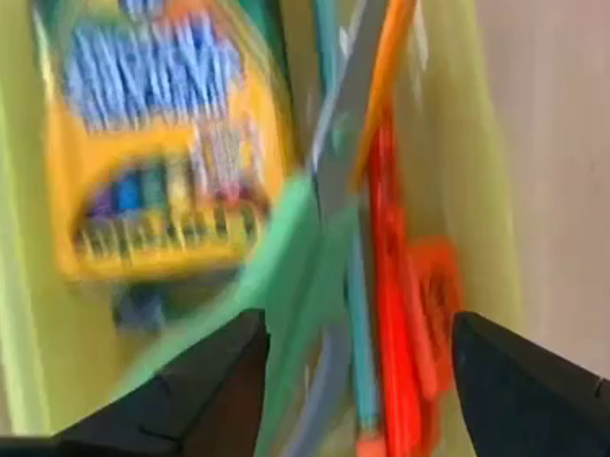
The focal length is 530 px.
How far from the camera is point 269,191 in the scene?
14.4cm

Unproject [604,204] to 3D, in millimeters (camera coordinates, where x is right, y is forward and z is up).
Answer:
(95, 164, 8)

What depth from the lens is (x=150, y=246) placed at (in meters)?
0.149

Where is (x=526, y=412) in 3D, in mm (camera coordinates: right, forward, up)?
(32, 75, -27)

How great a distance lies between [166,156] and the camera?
0.489 feet

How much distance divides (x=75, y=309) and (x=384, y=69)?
12.2cm

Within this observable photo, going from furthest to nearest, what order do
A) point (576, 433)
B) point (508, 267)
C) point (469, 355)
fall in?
point (508, 267), point (469, 355), point (576, 433)

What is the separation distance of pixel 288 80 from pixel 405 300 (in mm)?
70

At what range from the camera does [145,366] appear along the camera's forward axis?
16.9 centimetres

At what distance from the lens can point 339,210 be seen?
14.1 cm

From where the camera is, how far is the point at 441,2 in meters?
0.168

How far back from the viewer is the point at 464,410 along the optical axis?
96 mm

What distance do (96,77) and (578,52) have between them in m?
0.148

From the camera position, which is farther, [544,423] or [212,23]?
[212,23]

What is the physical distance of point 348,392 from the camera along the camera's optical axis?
15.7 centimetres

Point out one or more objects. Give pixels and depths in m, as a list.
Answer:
- crayon box (163, 111): 0.150 m

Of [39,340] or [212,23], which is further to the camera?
[39,340]

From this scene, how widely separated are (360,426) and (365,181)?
0.072 m
